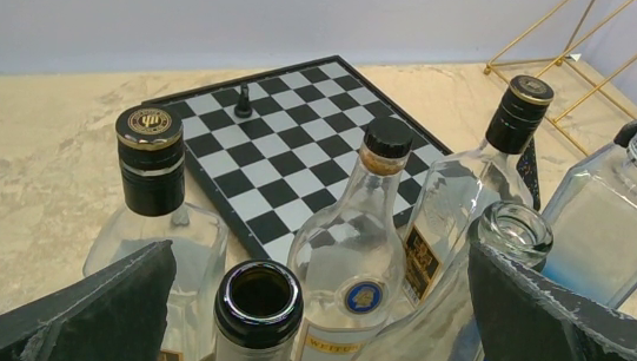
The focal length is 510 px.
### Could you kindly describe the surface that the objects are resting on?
They are on a light beige surface with a mottled pattern.

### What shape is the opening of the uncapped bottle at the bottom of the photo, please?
Round, like a ring.

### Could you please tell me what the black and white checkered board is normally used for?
It is normally used for playing board games such as chess.

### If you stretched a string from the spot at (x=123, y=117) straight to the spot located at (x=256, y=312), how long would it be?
115 millimetres

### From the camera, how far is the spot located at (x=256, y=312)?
169 millimetres

